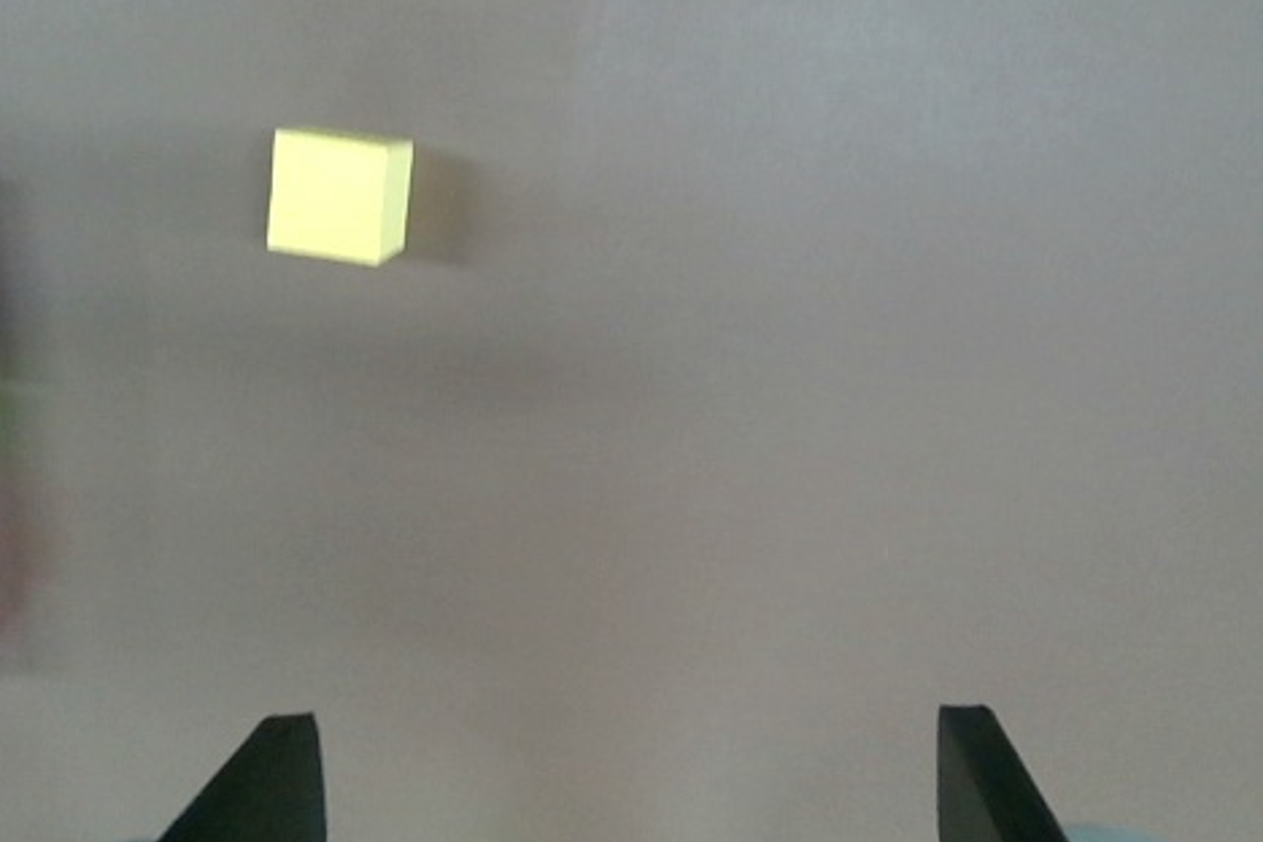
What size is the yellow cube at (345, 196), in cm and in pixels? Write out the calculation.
Real size: about 6.9 cm
Edges: (274, 187), (405, 205)
Size in the image = sqrt((405 - 274)^2 + (205 - 187)^2) = 132 px
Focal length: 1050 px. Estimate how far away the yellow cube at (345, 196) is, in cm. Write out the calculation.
Depth = focal length * real size / size in the image = 1050 * 6.9 / 132 = 54.9 cm
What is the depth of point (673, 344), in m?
0.64
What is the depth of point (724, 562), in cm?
67.9
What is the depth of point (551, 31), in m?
0.60
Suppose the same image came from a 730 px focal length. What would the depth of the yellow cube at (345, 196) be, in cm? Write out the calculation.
Depth = focal length * real size / size in the image = 730 * 6.9 / 132 = 38.2 cm
